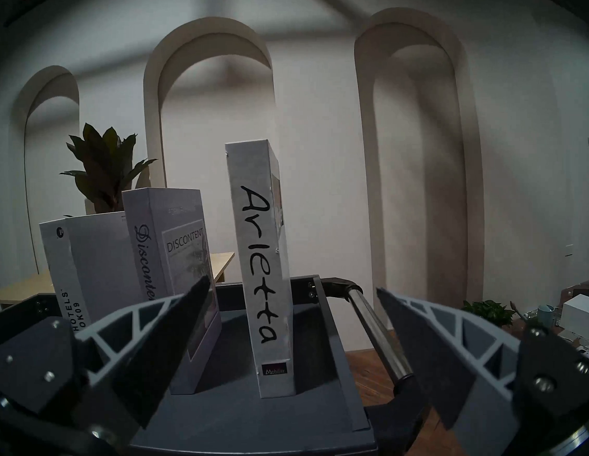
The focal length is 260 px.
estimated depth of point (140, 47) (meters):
1.36
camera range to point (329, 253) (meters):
1.53
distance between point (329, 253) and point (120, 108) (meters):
1.57
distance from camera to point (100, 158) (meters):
1.20
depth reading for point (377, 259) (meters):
1.74
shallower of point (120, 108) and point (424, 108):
point (120, 108)
